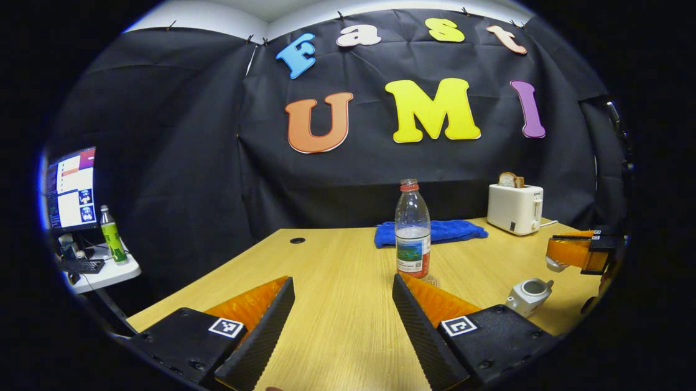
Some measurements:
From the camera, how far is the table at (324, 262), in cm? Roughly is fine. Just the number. 43
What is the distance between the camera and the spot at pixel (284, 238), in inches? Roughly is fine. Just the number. 24
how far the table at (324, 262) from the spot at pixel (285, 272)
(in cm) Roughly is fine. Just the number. 9
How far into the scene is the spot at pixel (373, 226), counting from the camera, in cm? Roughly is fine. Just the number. 69
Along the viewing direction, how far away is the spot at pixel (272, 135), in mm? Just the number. 734
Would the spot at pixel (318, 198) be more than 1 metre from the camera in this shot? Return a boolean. false
